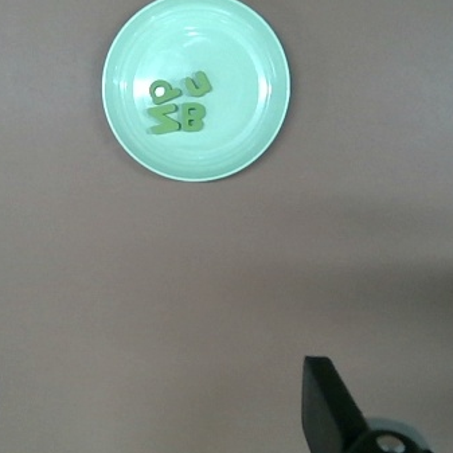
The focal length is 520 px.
Prompt: To point the jaws dead-on at the plate at pixel <196, 81>, how much should they move horizontally and vertically in the end effector's frame? Answer in a sentence.
Response: In the plane perpendicular to the gripper's axis, the tool must move to align with the plate at pixel <196, 81> by 2.6 cm to the right and 14.3 cm up.

Prompt: Ignoring left-right and up-down, how far ahead of the fingers along the gripper's pointing direction is the plate at pixel <196, 81>? Answer in a sentence.
Response: Along where the gripper points, the separation between its tips and the plate at pixel <196, 81> is 42.1 cm.

